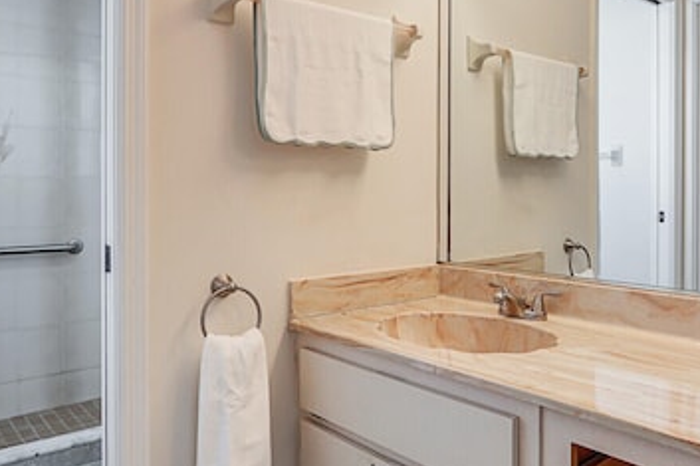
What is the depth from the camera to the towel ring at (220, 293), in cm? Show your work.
Edges: (200, 310), (262, 310)
Actual size across the view ≈ 14.1 cm
Size in the image = 262 - 200 = 62 px
Focal length ≈ 630 px
Depth = focal length * actual size / size in the image = 630 * 14.1 / 62 = 143.3 cm
